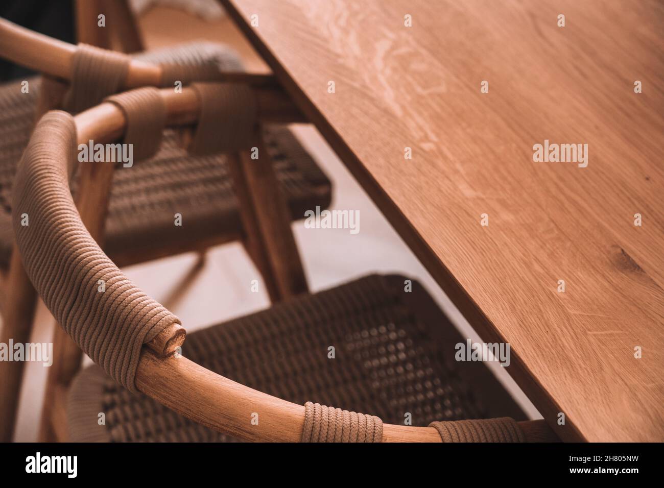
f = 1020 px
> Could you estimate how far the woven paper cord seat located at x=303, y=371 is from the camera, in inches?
About 48.1 in
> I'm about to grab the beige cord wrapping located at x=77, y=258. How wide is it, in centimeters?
About 6.2 cm
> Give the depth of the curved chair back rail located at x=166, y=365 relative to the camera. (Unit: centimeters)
About 81.0 cm
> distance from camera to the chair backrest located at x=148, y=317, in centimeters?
About 79.8 cm
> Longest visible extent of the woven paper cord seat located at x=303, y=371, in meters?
About 0.498 m
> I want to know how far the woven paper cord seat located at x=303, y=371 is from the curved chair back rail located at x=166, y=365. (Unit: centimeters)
About 42.6 cm
